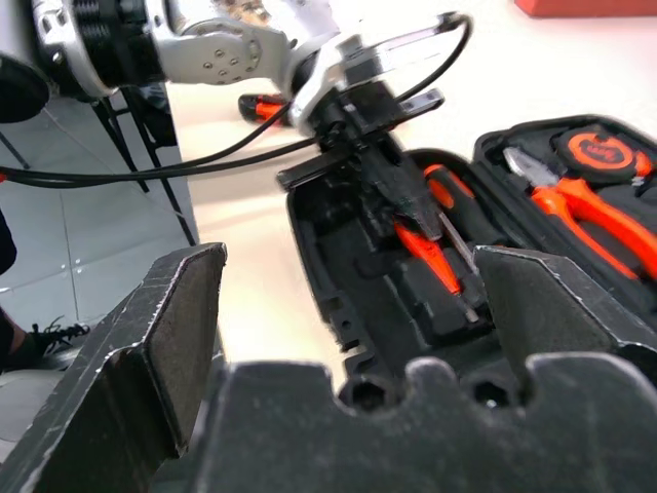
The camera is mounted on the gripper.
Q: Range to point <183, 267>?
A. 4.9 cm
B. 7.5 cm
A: B
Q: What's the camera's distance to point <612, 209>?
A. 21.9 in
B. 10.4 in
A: B
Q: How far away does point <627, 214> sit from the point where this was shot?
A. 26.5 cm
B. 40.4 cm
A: A
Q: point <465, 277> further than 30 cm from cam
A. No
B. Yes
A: A
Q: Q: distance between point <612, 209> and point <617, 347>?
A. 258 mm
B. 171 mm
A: A
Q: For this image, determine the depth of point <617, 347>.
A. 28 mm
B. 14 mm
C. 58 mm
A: C
